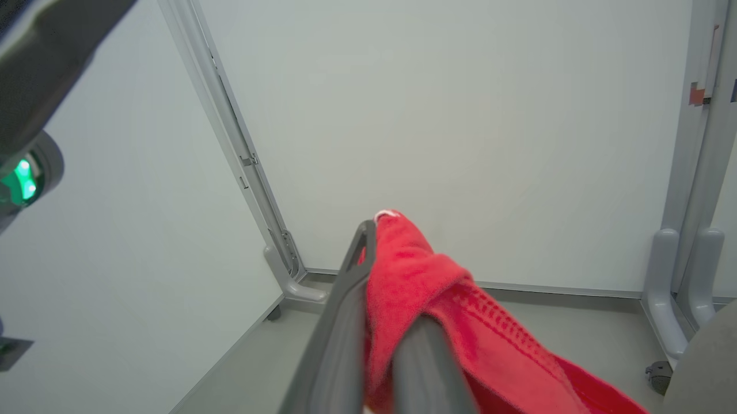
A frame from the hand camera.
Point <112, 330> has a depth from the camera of 0.506 meters.
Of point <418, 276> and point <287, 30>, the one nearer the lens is point <418, 276>.
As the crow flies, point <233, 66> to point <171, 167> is 0.324 meters.
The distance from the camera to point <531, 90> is 0.508 meters.
